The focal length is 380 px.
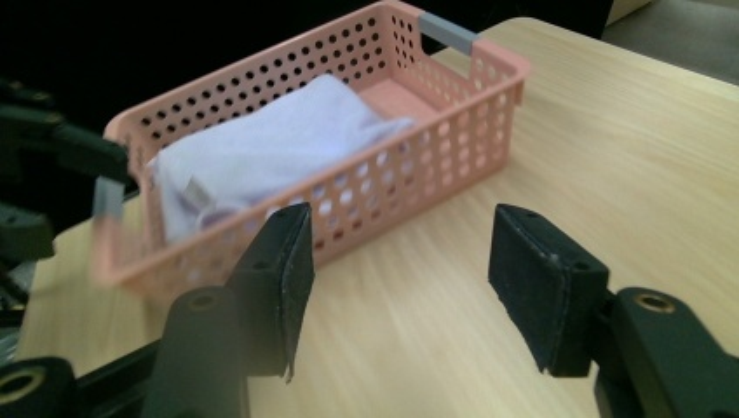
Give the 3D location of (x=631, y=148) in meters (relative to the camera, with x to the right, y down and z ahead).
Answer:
(0.202, -0.046, 0.289)

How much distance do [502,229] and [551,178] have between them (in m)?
0.224

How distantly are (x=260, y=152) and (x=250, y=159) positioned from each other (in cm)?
1.1

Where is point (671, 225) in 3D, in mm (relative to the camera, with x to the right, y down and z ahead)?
(193, 11, 239)

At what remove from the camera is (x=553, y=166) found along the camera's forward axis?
0.969ft

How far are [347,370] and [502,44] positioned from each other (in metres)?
0.394

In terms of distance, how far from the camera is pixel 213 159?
0.320 m

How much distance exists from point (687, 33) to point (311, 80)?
1660mm

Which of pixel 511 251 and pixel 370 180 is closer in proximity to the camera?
pixel 511 251

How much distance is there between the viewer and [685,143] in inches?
11.04

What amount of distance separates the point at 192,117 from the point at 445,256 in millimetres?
267

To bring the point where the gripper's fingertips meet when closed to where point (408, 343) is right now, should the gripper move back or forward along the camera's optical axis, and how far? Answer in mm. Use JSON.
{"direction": "forward", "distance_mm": 115}

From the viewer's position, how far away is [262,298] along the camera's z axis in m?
0.070

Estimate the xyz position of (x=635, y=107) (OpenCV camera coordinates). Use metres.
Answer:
(0.226, -0.086, 0.319)

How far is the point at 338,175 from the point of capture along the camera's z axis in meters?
0.233

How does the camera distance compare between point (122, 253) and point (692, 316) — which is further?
point (122, 253)

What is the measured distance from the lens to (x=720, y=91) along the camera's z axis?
308 mm

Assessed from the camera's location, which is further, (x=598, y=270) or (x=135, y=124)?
(x=135, y=124)

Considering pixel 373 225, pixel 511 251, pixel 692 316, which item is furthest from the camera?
pixel 373 225

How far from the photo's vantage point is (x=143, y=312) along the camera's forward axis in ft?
0.955

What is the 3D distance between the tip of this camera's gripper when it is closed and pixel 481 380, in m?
0.138

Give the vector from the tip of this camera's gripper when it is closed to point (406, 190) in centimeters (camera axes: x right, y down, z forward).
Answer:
(1.8, -1.9, 15.8)

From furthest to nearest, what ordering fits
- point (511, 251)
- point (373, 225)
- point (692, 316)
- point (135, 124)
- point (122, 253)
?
point (135, 124) > point (373, 225) > point (122, 253) > point (511, 251) > point (692, 316)

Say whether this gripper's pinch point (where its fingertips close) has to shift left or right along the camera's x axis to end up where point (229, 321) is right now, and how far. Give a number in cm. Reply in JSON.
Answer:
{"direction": "left", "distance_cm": 3.2}

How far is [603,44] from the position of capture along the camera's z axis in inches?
15.30

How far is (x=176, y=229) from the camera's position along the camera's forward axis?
0.297 m

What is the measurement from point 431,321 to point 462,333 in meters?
0.020
